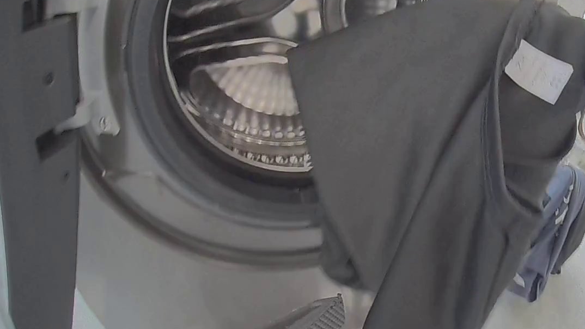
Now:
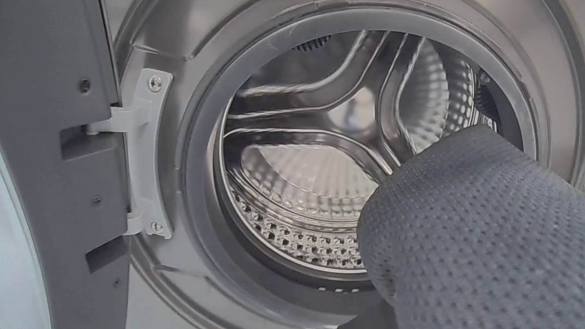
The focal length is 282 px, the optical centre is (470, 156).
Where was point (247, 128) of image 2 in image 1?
[193, 49]
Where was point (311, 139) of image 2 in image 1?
[257, 51]
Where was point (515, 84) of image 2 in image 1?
out of view
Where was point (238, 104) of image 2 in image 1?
[182, 25]
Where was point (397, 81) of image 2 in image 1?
out of view
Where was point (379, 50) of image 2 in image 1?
out of view
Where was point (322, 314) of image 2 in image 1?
[278, 206]
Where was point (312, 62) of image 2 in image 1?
out of view
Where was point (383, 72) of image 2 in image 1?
out of view
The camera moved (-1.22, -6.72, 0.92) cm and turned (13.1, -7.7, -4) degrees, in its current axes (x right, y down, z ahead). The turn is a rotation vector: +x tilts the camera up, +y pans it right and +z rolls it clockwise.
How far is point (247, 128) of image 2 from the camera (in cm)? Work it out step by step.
Same point in image 1: (193, 49)
Lens distortion: too large to triangulate
Depth by eye: about 39.2 cm
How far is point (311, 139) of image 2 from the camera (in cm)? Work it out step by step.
Same point in image 1: (257, 51)
Lens distortion: too large to triangulate
Depth by eye: about 44.3 cm
